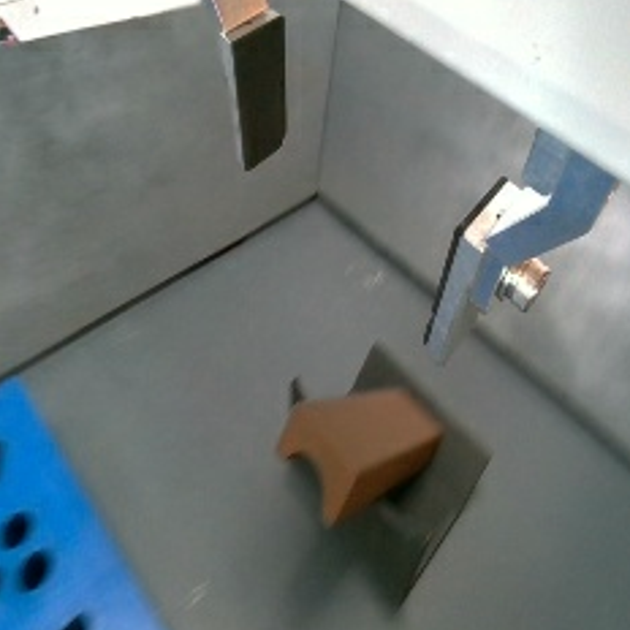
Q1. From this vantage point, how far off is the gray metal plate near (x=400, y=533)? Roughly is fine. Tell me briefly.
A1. I'd estimate 10 in.

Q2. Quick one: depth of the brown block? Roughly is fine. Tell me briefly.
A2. 10 in.

